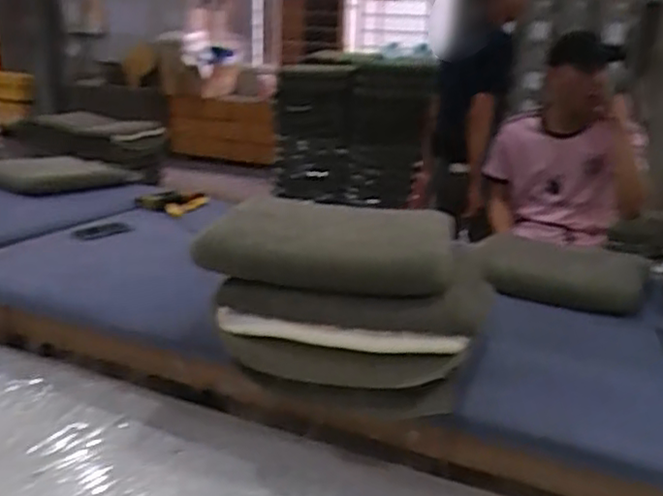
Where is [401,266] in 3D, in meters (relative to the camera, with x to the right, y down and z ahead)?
(0.115, 0.031, 1.081)

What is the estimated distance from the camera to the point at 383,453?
1174 mm

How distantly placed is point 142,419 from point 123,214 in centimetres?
95.7

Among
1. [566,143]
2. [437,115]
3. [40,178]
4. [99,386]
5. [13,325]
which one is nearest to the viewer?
[99,386]

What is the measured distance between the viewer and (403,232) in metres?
1.162

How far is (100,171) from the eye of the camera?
2.502 meters

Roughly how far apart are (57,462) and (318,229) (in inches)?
23.88

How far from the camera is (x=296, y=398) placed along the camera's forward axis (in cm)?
115.2

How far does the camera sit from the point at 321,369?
3.470 feet

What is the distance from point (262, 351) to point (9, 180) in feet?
5.888

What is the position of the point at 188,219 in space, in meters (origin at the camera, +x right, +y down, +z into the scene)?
(-0.479, -0.096, 2.206)

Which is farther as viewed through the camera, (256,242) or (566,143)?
(566,143)

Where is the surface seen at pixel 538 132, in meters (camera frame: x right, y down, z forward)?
(0.651, -0.364, 2.072)

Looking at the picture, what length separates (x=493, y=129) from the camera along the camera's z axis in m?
2.219

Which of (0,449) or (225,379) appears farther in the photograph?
(225,379)

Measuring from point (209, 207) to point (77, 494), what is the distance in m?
1.240

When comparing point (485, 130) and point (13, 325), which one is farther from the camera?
point (485, 130)

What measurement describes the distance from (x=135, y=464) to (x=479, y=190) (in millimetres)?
1600

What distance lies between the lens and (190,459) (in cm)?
114.1

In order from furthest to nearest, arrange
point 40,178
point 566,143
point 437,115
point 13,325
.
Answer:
point 437,115
point 40,178
point 566,143
point 13,325

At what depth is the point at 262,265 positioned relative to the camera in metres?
1.097

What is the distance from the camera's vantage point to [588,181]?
211.0 centimetres

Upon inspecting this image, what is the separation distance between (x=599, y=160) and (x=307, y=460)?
143.3cm
